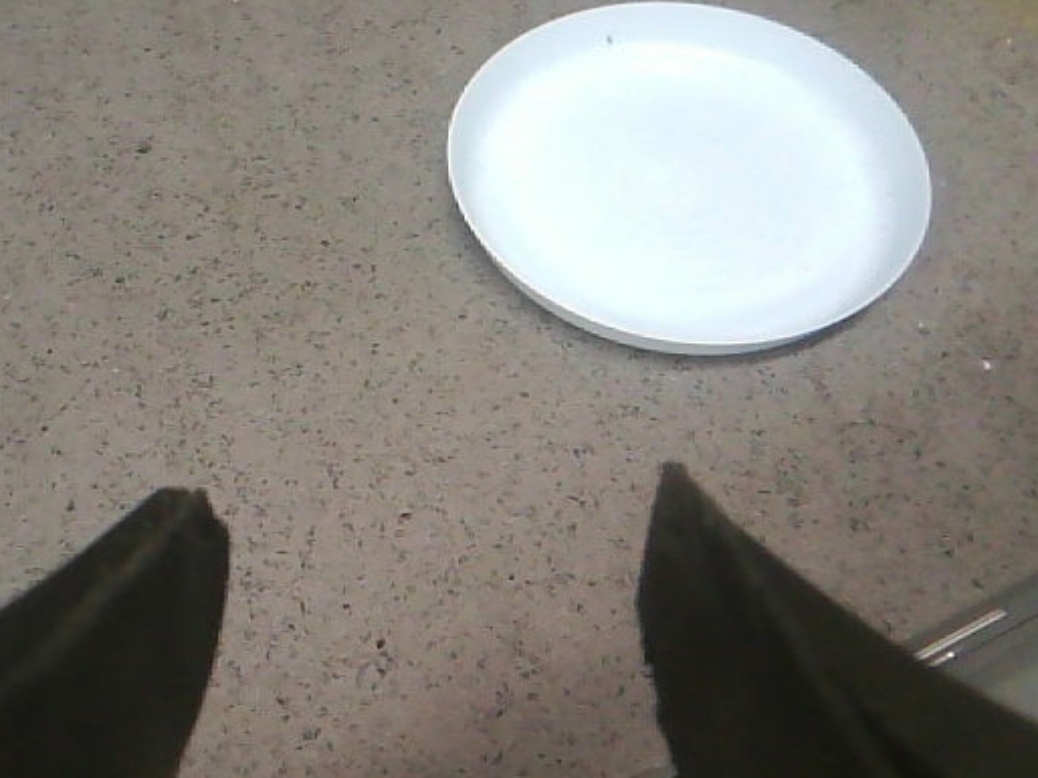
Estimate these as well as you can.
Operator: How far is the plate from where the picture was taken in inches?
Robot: 16
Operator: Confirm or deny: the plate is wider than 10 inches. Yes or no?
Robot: No.
